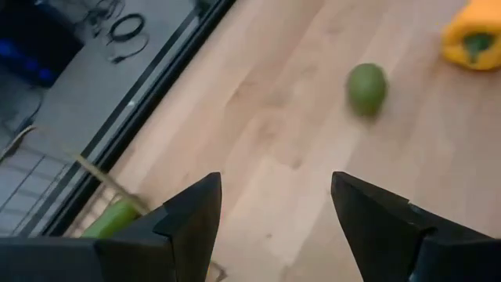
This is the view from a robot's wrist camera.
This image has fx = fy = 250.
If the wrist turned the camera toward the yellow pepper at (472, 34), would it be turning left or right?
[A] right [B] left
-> [A] right
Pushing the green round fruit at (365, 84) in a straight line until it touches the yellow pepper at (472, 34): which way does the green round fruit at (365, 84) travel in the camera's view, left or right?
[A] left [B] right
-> [B] right
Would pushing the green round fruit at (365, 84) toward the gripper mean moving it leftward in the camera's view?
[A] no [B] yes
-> [B] yes
